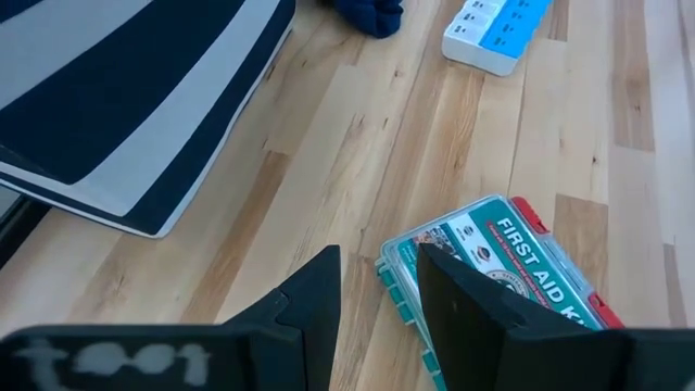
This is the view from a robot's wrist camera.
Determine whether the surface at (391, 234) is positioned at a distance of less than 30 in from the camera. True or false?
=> True.
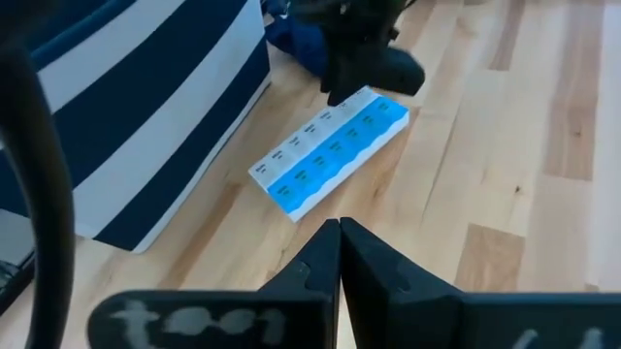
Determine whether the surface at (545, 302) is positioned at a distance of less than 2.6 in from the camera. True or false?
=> True.
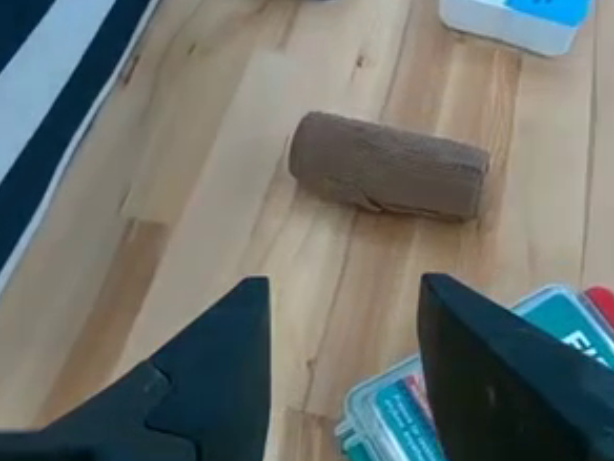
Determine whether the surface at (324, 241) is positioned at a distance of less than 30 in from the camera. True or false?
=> True.
